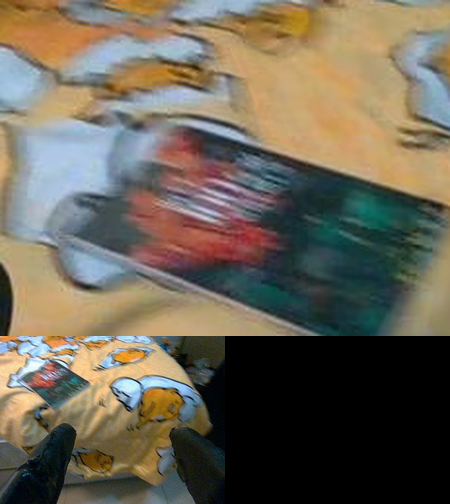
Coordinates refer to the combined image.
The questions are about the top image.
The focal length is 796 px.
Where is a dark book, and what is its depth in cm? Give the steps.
Pixel: (261, 228)
Opposite edges: (116, 180), (409, 285)
Apparent size = sqrt((409 - 116)^2 + (285 - 180)^2) = 311 px
Actual size ≈ 19.9 cm
Depth = focal length * actual size / apparent size = 796 * 19.9 / 311 = 50.9 cm
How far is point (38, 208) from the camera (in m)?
0.51
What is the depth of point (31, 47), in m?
0.77
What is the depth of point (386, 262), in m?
0.46
